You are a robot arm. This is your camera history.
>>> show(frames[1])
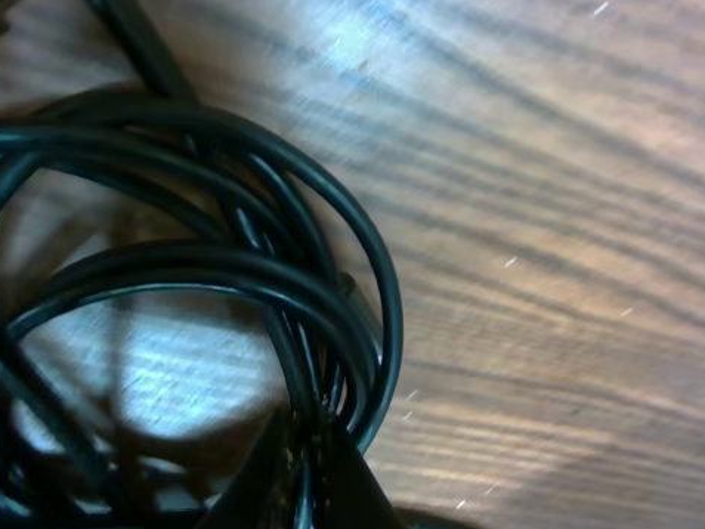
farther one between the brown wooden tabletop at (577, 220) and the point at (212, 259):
brown wooden tabletop at (577, 220)
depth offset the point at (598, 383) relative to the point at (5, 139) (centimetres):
6.5
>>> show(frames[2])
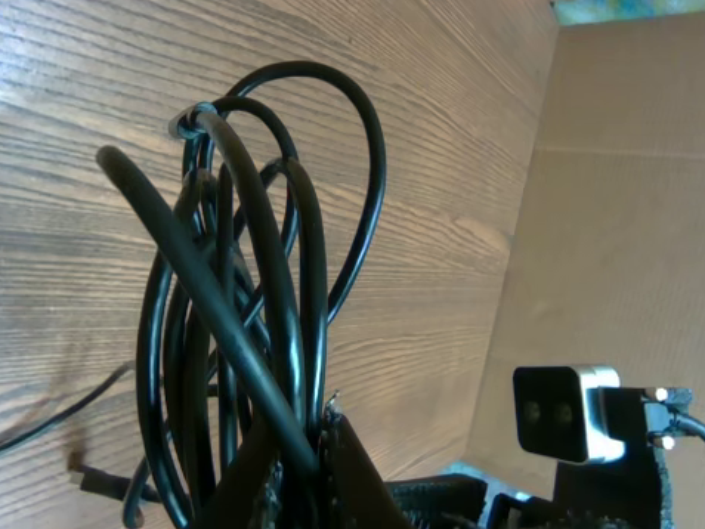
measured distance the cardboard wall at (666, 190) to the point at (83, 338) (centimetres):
80.7
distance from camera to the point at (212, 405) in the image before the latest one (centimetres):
11.1
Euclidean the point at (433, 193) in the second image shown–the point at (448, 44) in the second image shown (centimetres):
17.4
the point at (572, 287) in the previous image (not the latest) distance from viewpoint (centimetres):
12.6
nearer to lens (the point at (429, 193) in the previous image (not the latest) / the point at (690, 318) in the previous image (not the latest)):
point at (429, 193) in the previous image (not the latest)
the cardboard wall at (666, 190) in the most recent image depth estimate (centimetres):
75.8
